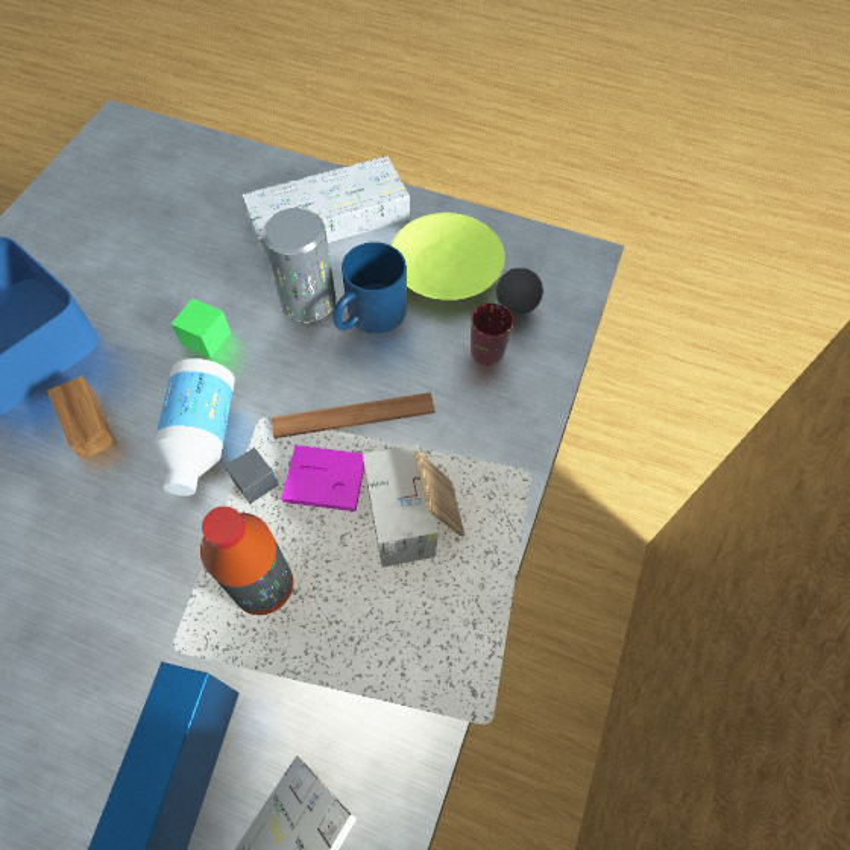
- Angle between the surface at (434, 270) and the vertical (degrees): 90 degrees
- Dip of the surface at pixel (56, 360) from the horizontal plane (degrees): 90 degrees
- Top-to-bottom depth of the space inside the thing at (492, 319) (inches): 2 in
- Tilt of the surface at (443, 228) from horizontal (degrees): 32 degrees
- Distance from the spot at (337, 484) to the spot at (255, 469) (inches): 3 in
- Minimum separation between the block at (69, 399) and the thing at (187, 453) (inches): 2 in
